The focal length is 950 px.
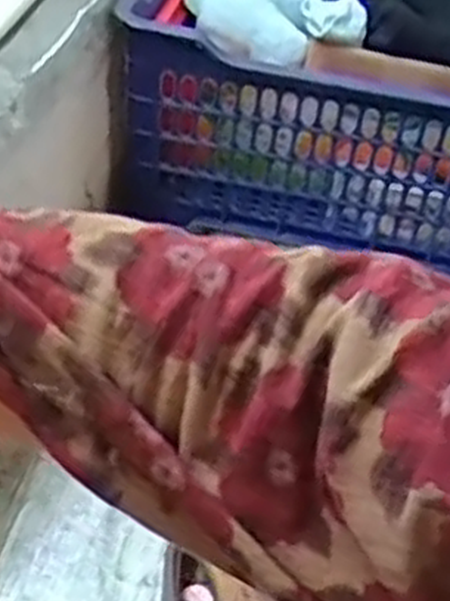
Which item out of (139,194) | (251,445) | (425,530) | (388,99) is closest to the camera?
(425,530)

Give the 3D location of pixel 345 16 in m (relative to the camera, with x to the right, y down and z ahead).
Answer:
(0.106, -0.248, 0.858)

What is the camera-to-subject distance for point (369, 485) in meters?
0.274

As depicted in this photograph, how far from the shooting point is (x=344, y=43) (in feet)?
2.854

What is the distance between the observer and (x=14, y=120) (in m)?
0.695

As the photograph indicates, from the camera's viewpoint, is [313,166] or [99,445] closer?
[99,445]

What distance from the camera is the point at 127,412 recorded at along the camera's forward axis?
0.288m

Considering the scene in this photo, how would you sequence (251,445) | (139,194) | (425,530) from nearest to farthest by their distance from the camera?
(425,530) → (251,445) → (139,194)

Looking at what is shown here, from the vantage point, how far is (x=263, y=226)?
97.5cm

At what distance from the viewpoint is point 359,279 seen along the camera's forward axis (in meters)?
0.306

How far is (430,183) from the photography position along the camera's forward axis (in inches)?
35.97

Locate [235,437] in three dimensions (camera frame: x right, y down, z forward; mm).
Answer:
(3, 42, 290)

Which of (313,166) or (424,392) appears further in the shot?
(313,166)

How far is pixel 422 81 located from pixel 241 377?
2.063 ft

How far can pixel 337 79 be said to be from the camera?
0.879 meters

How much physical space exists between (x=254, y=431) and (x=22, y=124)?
47.6 cm

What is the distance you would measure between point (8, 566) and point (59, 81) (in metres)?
0.384

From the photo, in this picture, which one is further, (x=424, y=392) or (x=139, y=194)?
(x=139, y=194)

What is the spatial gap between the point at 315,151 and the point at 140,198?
18.5cm

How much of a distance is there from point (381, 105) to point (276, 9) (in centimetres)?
14.0

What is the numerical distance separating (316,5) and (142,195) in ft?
0.818

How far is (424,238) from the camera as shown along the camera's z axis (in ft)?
3.120

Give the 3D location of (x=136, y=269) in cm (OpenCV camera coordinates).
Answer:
(-2.7, -0.9, 29.7)
